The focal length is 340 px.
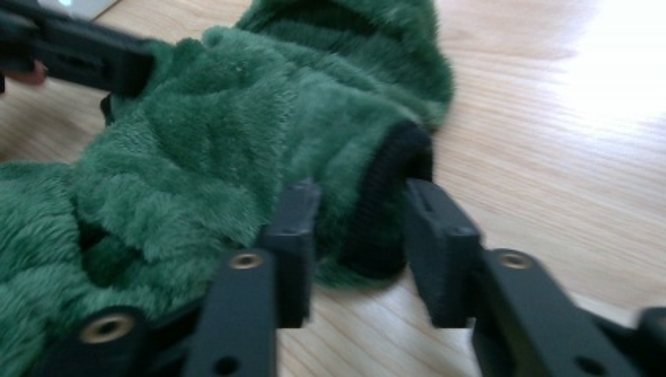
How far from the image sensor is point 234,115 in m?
0.142

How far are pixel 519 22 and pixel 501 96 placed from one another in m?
0.055

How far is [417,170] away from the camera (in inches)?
4.25

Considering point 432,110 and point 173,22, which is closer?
point 432,110

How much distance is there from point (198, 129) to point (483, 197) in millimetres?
120

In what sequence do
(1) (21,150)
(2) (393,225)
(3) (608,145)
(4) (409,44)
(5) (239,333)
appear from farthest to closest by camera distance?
(1) (21,150) > (4) (409,44) > (3) (608,145) > (2) (393,225) > (5) (239,333)

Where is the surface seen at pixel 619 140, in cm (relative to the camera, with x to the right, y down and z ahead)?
(11.0, -1.8, 13.0)

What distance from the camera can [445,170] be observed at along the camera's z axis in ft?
0.452

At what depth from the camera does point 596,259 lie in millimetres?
109

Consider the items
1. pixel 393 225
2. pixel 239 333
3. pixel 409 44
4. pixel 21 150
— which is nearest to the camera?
pixel 239 333

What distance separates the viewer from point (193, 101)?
0.151m

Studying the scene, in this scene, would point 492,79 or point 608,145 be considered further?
point 492,79

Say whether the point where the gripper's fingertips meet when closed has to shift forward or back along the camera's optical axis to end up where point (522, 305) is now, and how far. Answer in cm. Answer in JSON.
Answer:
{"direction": "back", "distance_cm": 5.5}

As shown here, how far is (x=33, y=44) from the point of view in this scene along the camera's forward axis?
15.8 centimetres

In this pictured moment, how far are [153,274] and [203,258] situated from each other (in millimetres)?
16

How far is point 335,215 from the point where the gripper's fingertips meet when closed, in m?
0.016

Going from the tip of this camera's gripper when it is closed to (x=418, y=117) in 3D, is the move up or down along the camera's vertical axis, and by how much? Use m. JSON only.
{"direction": "up", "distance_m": 0.035}

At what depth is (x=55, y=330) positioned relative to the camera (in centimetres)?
9.5

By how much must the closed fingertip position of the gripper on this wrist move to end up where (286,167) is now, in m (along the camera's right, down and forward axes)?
(-0.024, -0.014, 0.003)

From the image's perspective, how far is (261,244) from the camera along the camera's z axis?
74 millimetres

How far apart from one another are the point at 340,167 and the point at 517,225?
0.225 feet

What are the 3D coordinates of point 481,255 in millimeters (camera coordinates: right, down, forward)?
(32, 14, 72)

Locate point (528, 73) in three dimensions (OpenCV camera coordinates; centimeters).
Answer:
(9.0, -5.3, 15.6)

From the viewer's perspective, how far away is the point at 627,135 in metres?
0.130

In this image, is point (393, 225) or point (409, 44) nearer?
point (393, 225)

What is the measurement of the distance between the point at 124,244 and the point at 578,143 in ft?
0.570

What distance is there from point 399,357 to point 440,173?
0.231 ft
